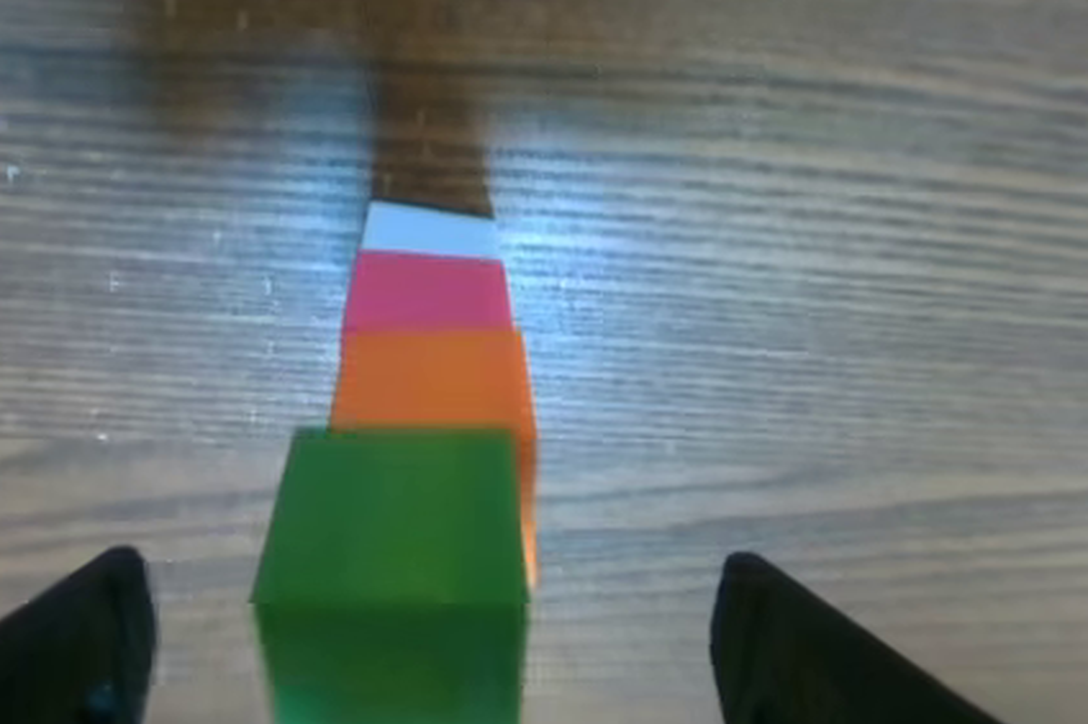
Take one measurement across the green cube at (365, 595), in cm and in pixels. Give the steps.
Actual size ≈ 2.6 cm
Edge pixels: (252, 595), (527, 595)
Size in pixels = 527 - 252 = 275 px
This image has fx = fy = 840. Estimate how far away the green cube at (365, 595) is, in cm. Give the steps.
Distance = focal length * actual size / size in pixels = 840 * 2.6 / 275 = 7.9 cm
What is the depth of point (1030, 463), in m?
0.201
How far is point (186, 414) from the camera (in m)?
0.193
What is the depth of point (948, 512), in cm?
20.8
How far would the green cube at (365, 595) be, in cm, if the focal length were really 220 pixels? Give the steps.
Distance = focal length * actual size / size in pixels = 220 * 2.6 / 275 = 2.1 cm
